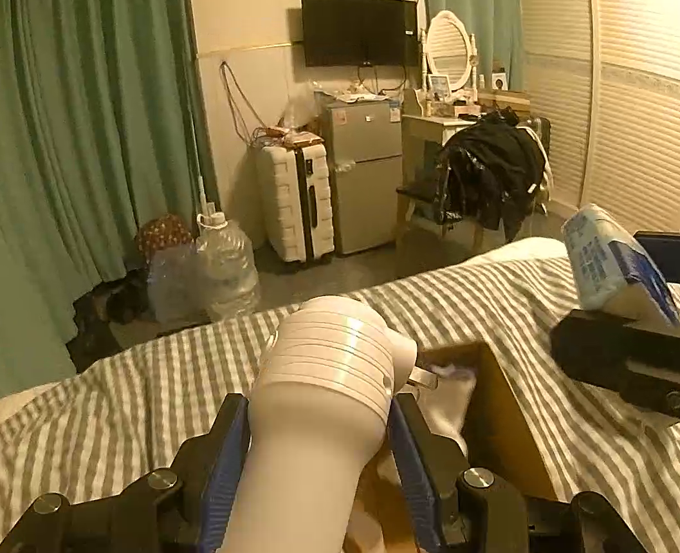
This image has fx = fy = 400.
point (564, 308) to point (424, 161) dist (m) ... 1.8
distance point (564, 120) to point (437, 333) (m) ... 2.6
point (523, 46) range from camera (m) ... 2.4
farther one between point (424, 161) and point (564, 308) ... point (424, 161)
foreground pick, point (564, 120) vs point (505, 251) ... point (505, 251)
point (437, 333) vs point (435, 68) farther ... point (435, 68)
point-to-point distance point (505, 251)–point (523, 46) (m) ... 2.5
